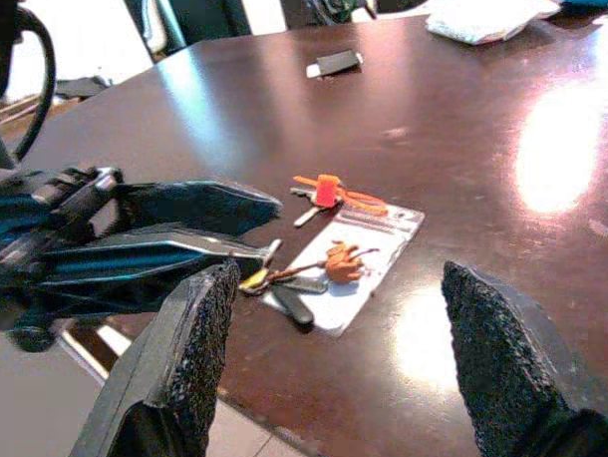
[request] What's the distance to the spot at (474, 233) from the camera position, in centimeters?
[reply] 26.3 cm, roughly.
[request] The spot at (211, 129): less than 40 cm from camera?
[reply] No
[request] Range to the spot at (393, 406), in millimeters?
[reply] 184 mm from the camera.
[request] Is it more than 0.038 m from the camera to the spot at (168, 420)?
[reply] Yes
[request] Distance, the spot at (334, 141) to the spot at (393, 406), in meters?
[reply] They're about 0.301 m apart.
